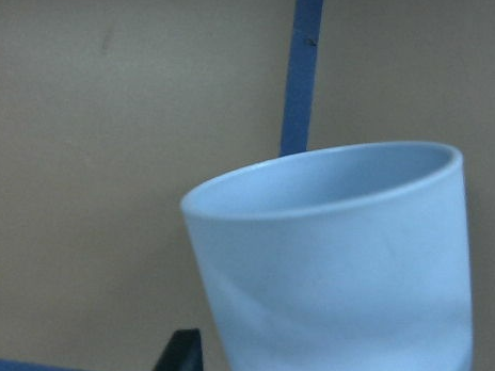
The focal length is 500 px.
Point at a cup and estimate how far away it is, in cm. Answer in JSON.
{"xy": [333, 254], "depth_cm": 13.7}
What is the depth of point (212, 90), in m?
0.183
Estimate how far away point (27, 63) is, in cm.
18.4
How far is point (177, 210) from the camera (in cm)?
18.6
